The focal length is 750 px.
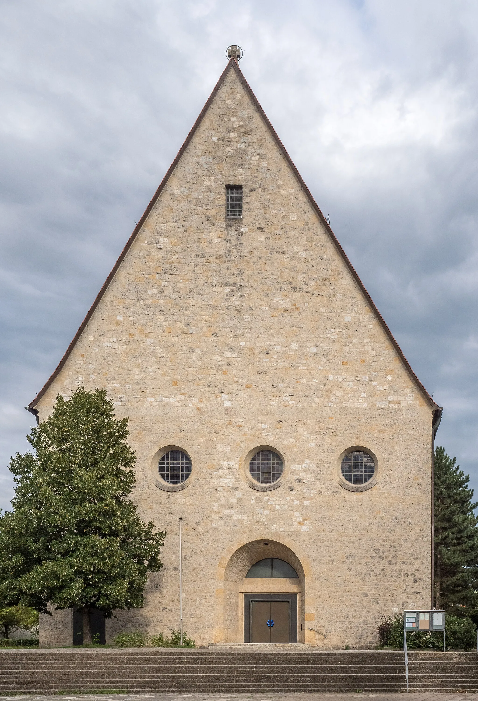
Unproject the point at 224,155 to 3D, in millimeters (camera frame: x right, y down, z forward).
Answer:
(-551, -7231, 27875)

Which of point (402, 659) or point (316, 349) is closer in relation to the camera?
point (402, 659)

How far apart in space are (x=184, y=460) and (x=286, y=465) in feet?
11.8

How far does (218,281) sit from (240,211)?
2757mm

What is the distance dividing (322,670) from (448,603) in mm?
21875

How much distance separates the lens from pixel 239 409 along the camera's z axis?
26109 millimetres

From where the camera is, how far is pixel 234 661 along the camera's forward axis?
19.9m

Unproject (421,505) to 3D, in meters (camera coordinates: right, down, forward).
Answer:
(6.07, 5.18, 25.02)

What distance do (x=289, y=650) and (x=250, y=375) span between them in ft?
30.7

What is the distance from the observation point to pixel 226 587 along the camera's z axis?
25156 millimetres

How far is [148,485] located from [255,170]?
12057mm

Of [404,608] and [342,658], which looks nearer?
[342,658]

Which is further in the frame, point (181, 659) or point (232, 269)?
point (232, 269)

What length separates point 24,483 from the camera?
914 inches

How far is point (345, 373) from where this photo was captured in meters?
26.1

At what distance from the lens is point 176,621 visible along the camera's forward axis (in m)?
24.7

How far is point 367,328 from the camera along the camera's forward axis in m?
26.4

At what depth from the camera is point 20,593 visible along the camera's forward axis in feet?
71.6

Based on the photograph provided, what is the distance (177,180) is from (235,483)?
1126 centimetres

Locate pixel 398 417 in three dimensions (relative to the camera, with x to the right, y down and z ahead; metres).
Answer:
(5.47, 2.30, 25.72)

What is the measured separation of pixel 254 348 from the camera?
26.5 metres
